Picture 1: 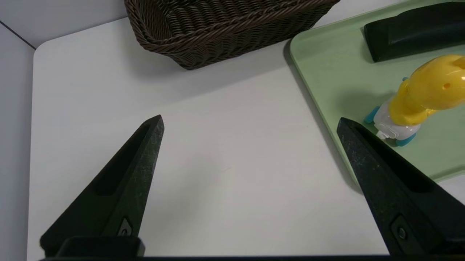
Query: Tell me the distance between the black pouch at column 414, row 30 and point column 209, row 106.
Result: roughly 0.31 m
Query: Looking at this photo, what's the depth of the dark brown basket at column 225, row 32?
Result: Roughly 0.29 m from the viewpoint.
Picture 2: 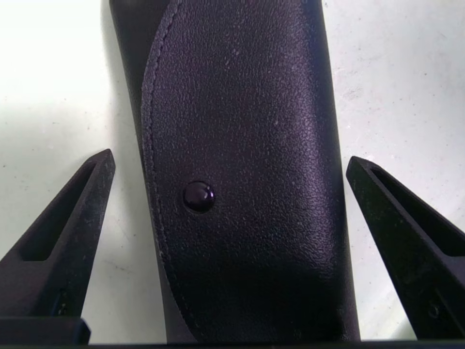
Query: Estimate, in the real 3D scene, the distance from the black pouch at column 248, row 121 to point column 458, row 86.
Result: roughly 0.11 m
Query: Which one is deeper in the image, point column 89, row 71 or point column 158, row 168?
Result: It's point column 89, row 71.
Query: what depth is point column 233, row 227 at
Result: Looks like 0.09 m.
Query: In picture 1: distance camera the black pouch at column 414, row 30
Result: Approximately 0.32 m.
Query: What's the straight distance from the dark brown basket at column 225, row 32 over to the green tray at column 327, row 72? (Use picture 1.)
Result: Looks like 0.17 m.
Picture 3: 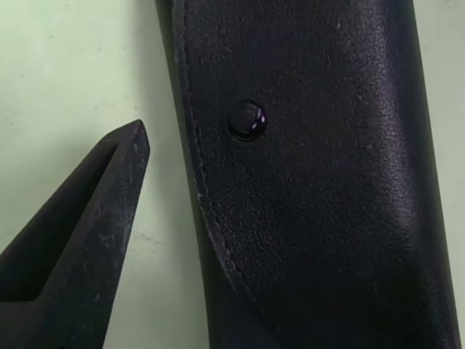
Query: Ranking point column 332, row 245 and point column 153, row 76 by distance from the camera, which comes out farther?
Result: Point column 153, row 76 is the farther one.
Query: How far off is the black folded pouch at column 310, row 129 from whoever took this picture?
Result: The camera is 0.13 m from the black folded pouch at column 310, row 129.
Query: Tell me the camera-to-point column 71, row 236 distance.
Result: 0.09 m or so.
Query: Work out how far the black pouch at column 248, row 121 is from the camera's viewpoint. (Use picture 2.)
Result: Roughly 0.09 m.
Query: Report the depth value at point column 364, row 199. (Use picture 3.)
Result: Approximately 0.13 m.
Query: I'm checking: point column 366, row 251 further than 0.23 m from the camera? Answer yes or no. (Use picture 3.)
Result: no
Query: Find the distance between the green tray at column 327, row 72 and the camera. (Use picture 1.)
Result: It's 0.36 m away.
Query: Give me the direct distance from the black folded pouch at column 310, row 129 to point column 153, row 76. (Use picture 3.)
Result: About 0.06 m, straight-line.
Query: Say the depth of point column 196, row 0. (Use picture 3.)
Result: The camera is 0.13 m from point column 196, row 0.
